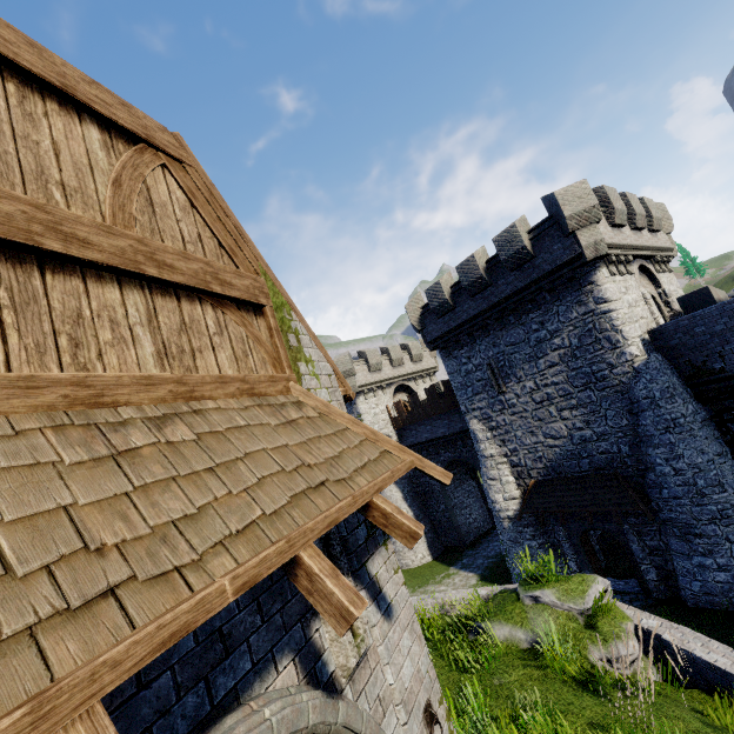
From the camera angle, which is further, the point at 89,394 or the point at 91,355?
the point at 91,355

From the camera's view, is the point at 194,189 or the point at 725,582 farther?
the point at 725,582

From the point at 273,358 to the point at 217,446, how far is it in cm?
173

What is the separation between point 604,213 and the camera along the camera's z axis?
16.5 m

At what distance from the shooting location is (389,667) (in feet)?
12.7

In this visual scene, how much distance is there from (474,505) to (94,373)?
32266 millimetres

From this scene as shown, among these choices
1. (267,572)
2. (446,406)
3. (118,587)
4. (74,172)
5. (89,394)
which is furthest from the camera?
(446,406)

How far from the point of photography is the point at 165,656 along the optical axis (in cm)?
221

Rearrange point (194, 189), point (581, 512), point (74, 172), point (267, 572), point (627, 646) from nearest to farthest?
point (267, 572)
point (74, 172)
point (194, 189)
point (627, 646)
point (581, 512)

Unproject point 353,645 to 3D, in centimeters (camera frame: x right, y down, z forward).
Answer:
(-12, 251, 342)

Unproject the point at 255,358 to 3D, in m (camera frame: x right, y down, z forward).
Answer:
(-1.19, -0.10, 4.05)

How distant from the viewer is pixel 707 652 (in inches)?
254

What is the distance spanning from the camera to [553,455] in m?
18.4

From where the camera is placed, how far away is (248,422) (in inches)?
126

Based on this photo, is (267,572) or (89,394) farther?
(89,394)

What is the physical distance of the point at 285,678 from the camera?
2.83 m

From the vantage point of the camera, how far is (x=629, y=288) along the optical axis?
1659 centimetres

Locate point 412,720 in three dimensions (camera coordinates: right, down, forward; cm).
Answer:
(46, 360, 385)

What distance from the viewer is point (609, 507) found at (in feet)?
52.1

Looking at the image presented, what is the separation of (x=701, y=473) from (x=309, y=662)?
16.4m

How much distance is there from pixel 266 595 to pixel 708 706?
7.27 meters

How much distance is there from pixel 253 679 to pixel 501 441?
19.9 metres

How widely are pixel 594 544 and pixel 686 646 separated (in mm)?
14767
